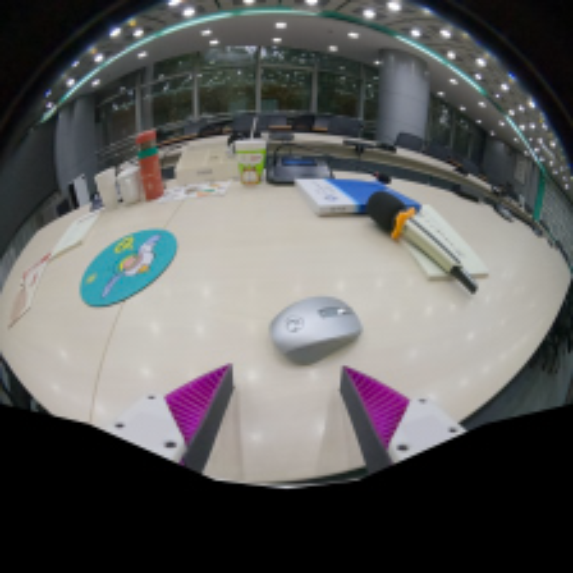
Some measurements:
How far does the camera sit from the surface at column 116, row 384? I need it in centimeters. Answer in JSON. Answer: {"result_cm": 17.2}
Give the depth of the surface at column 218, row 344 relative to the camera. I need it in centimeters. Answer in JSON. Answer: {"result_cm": 22.8}
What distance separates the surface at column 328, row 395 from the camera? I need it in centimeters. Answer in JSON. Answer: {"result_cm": 19.0}
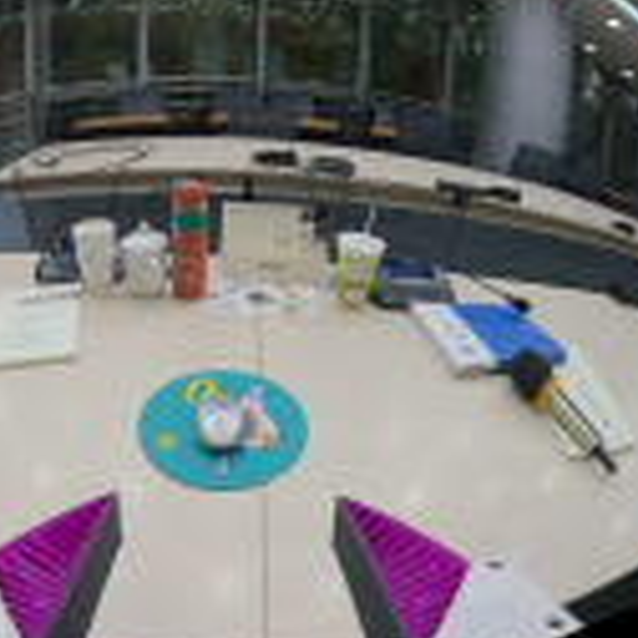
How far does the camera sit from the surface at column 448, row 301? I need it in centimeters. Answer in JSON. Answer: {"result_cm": 93.4}
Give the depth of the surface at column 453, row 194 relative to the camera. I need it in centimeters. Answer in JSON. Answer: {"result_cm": 200.3}
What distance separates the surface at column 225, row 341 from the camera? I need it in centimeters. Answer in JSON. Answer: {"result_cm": 72.2}
